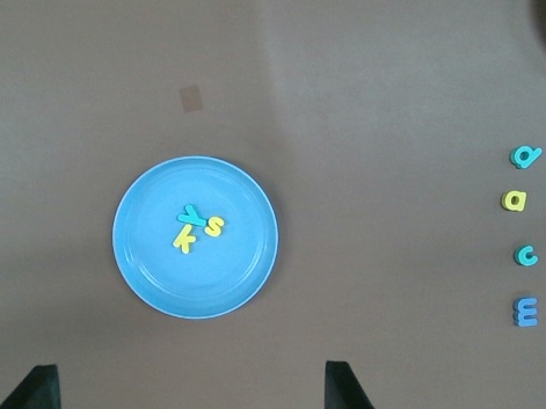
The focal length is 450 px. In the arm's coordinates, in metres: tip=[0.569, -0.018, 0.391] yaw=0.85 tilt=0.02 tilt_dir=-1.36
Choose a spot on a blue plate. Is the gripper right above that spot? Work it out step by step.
Blue plate: at (202, 278)
Where the gripper would land: (219, 218)
Gap right in the picture ≈ -0.023 m
Gap up in the picture ≈ -0.074 m
Picture right, in the arm's axes = (cos(yaw), sin(yaw)) = (cos(0.85), sin(0.85)) = (0.660, 0.751)
Picture up, in the arm's axes = (-sin(yaw), cos(yaw)) = (-0.751, 0.660)
Move = gap right × picture right + gap up × picture up = -0.023 × (0.660, 0.751) + (-0.074) × (-0.751, 0.660) = (0.040, -0.066) m
New position = tip + move = (0.569, -0.018) + (0.040, -0.066) = (0.609, -0.084) m
Distance to move = √(0.040² + (-0.066)²) = 0.077 m
Lined up (within 0.02 m)? 0.077 ≥ 0.02, so no
